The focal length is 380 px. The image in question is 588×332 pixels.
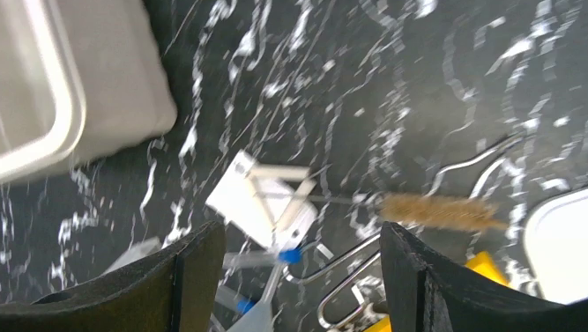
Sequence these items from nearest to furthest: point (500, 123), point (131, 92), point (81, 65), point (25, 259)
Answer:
point (81, 65)
point (500, 123)
point (131, 92)
point (25, 259)

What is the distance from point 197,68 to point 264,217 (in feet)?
0.51

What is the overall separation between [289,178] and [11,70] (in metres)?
0.33

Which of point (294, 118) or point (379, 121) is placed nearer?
point (379, 121)

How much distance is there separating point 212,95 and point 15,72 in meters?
0.23

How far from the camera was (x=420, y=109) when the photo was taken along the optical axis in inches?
12.22

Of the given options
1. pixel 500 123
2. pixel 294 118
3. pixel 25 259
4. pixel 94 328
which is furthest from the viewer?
pixel 25 259

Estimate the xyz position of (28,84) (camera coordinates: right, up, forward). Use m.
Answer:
(-0.286, 0.087, 0.434)

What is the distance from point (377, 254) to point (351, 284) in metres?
0.04

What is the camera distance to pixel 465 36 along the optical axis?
0.30 metres

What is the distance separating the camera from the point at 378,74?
0.32 meters

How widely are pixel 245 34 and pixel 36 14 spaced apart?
162mm

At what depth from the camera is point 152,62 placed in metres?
0.36

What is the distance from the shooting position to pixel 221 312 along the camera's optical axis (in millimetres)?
383

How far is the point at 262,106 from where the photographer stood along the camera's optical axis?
356 millimetres

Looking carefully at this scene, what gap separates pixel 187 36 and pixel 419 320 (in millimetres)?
353

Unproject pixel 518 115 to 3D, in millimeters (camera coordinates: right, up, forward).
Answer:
(175, 39, 286)

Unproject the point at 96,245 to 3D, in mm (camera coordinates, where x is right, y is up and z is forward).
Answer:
(-217, -88, 430)

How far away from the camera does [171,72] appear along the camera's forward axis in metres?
0.39

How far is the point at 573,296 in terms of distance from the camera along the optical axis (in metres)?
0.27

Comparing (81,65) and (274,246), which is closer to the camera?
(81,65)

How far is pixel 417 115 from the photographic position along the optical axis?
31.1 cm

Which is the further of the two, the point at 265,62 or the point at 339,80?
the point at 265,62
